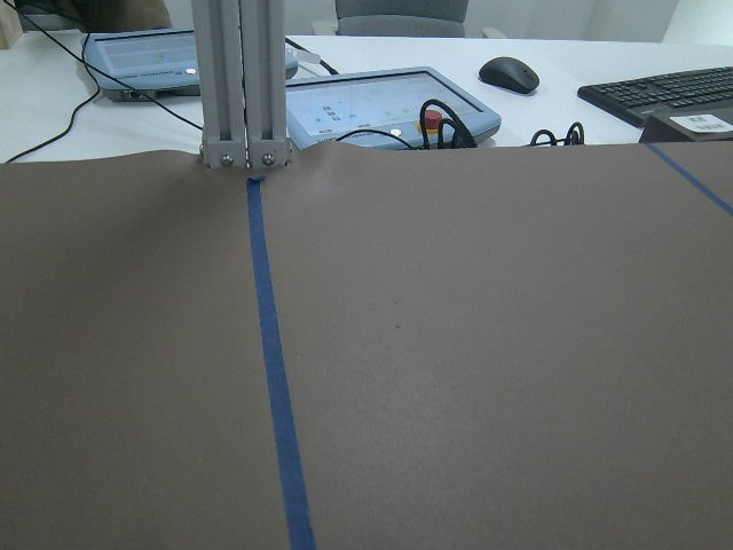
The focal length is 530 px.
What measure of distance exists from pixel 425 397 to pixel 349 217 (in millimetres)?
163

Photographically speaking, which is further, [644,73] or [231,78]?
[644,73]

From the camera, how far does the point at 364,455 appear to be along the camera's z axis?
252 mm

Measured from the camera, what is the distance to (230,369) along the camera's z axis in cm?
28.3

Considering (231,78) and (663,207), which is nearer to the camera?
(231,78)

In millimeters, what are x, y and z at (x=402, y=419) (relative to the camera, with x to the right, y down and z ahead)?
(18, 72, 269)

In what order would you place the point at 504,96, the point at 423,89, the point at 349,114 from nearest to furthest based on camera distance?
the point at 349,114 → the point at 423,89 → the point at 504,96

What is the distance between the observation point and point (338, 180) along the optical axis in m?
0.43

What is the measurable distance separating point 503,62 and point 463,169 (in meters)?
0.48

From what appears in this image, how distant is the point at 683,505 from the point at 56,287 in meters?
0.35

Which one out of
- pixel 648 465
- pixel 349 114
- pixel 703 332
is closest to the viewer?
pixel 648 465

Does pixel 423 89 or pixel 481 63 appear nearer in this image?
pixel 423 89

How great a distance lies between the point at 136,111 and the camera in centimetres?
69.8

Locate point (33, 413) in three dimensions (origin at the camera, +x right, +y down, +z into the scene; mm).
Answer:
(-160, 65, 255)

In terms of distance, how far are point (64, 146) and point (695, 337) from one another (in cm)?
65.9

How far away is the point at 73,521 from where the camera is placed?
0.22 metres

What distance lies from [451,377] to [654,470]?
0.351 feet

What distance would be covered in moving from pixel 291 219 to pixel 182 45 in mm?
579

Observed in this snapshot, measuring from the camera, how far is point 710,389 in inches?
11.89

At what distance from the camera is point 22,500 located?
0.734 feet

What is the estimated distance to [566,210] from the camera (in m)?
0.43

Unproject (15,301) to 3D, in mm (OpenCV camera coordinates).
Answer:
(-203, 14, 307)

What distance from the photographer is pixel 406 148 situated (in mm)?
631
